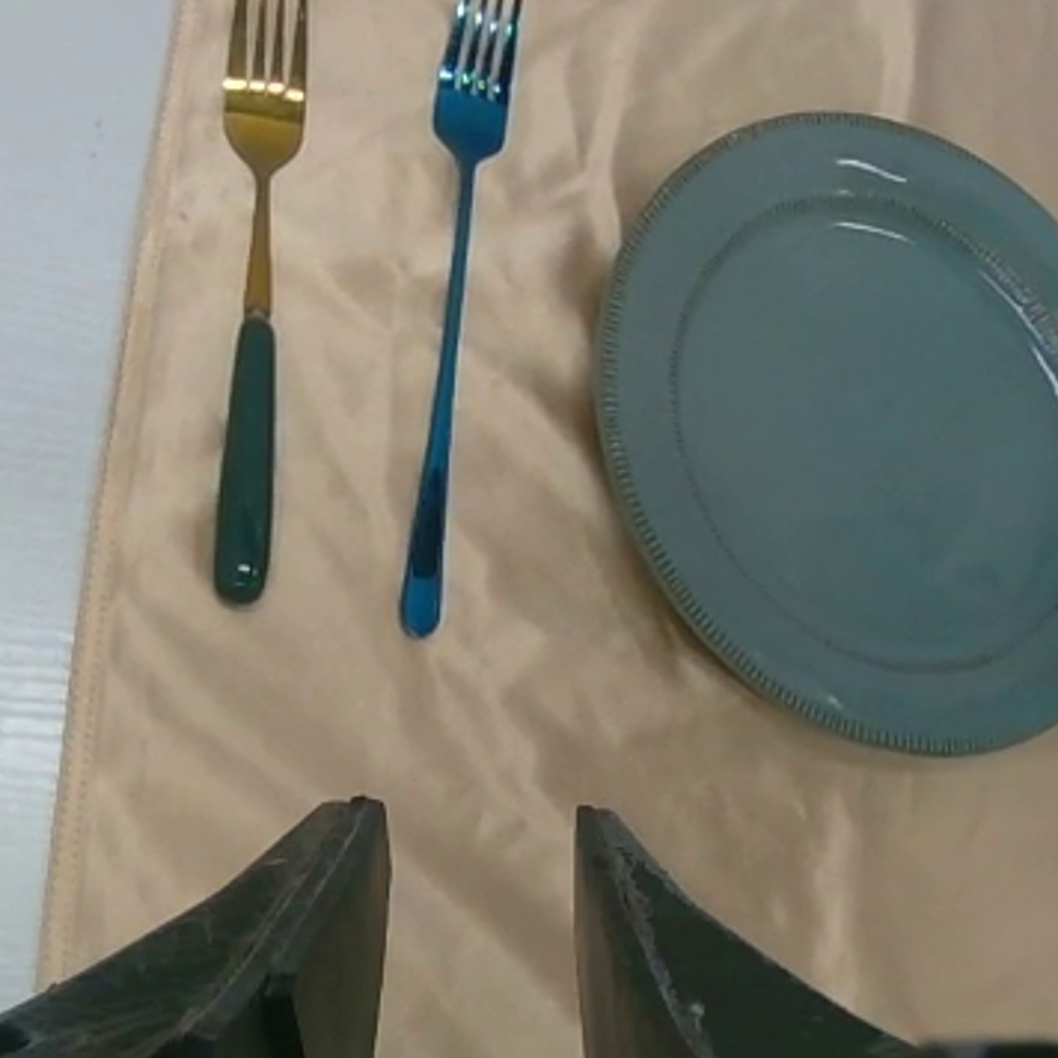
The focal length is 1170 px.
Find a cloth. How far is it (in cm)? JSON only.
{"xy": [1026, 890], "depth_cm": 38.5}
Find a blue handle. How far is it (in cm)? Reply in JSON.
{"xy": [420, 607], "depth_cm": 33.0}
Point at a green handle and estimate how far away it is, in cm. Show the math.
Pixel: (242, 548)
Edges: (240, 602), (252, 317)
Size in pixels = √((252 - 240)² + (602 - 317)²) = 285 px
Actual size ≈ 8.2 cm
Depth = focal length · actual size / size in pixels = 1170 · 8.2 / 285 = 33.7 cm
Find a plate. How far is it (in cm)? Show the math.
Pixel: (890, 468)
Edges: (725, 141), (1042, 730)
Size in pixels = √((1042 - 725)² + (730 - 141)²) = 669 px
Actual size ≈ 21.9 cm
Depth = focal length · actual size / size in pixels = 1170 · 21.9 / 669 = 38.3 cm
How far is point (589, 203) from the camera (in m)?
0.374
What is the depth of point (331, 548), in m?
0.327
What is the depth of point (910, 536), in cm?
38.5
